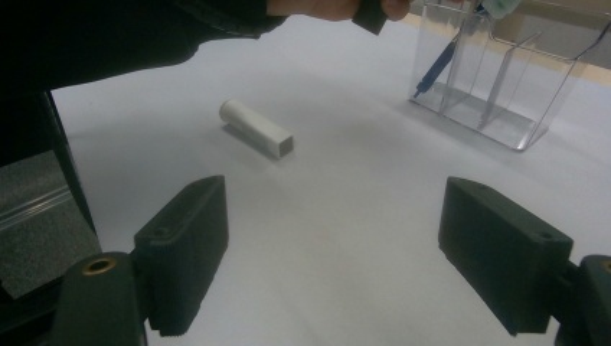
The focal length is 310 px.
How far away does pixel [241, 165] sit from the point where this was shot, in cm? Approx. 28.6 cm.
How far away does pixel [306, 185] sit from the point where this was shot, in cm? Approx. 26.3 cm.
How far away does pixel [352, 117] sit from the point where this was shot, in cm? Approx. 32.9 cm.
